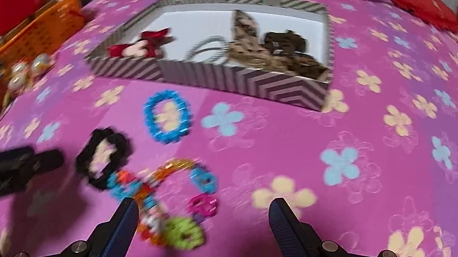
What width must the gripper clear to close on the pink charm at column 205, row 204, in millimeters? 22 mm
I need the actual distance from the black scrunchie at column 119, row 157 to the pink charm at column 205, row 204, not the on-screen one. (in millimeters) 90 mm
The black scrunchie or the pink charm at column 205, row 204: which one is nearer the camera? the pink charm
